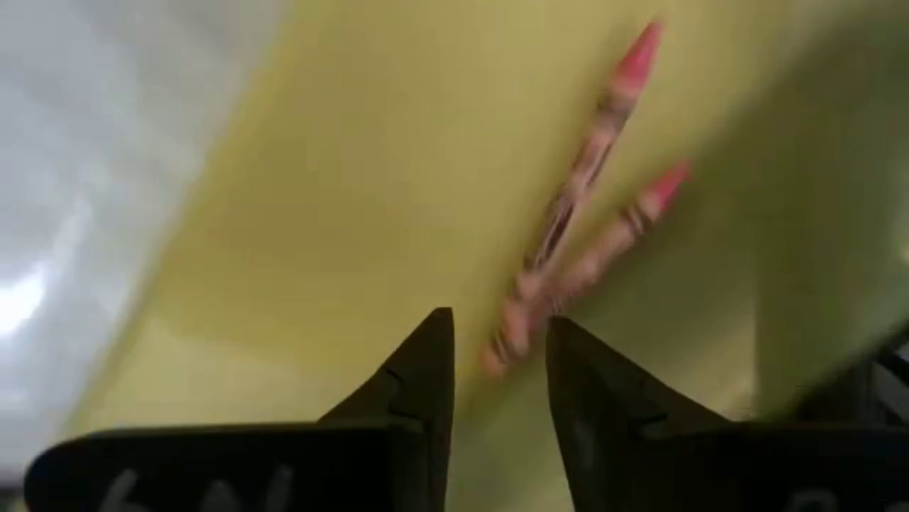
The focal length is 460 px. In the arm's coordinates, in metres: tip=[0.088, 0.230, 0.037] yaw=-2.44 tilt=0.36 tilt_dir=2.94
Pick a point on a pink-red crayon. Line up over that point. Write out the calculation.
Pink-red crayon: at (509, 347)
Where the gripper would land: (479, 276)
Gap right in the picture ≈ 0.008 m
Gap up in the picture ≈ -0.025 m
Picture right, in the arm's axes = (cos(yaw), sin(yaw)) = (cos(-2.44), sin(-2.44)) = (-0.764, -0.645)
Picture up, in the arm's axes = (-sin(yaw), cos(yaw)) = (0.645, -0.764)
Move = gap right × picture right + gap up × picture up = 0.008 × (-0.764, -0.645) + (-0.025) × (0.645, -0.764) = (-0.022, 0.014) m
Target = tip + move = (0.088, 0.230) + (-0.022, 0.014) = (0.066, 0.244) m
Distance to move = √((-0.022)² + 0.014²) = 0.026 m
Lined up already (within 0.02 m)? 0.026 ≥ 0.02, so no
